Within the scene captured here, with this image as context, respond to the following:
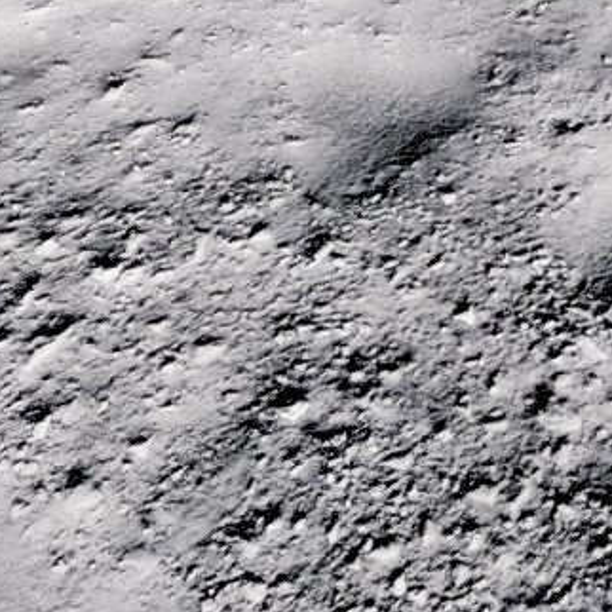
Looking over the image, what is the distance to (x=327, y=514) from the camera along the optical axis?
1.83m

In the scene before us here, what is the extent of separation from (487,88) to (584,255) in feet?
3.14

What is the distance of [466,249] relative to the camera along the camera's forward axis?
7.04 feet

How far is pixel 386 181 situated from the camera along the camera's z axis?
2.36 metres

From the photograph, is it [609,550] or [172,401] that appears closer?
[609,550]

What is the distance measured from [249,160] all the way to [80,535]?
4.58 feet

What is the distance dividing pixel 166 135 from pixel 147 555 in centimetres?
163

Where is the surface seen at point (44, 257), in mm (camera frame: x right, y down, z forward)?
(-945, -210, 2470)

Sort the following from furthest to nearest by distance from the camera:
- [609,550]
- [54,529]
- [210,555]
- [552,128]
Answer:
1. [552,128]
2. [54,529]
3. [210,555]
4. [609,550]

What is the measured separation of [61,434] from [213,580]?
662 mm

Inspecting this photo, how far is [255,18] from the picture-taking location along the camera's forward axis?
3064mm

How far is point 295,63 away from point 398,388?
5.55ft

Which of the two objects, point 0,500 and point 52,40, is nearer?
point 0,500

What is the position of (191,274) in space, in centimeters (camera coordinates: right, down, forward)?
(-40, -13, 231)

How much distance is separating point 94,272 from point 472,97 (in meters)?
1.68

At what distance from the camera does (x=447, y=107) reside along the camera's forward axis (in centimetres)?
251

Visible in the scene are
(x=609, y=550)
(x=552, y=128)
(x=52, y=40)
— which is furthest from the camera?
(x=52, y=40)

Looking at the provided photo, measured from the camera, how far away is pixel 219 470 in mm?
1948

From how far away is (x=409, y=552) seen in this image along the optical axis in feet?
5.70

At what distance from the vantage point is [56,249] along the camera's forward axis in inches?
97.7

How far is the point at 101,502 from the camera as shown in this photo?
6.48 ft

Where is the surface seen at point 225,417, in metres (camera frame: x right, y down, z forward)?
(-0.23, 0.31, 2.02)

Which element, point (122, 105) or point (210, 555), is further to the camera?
point (122, 105)
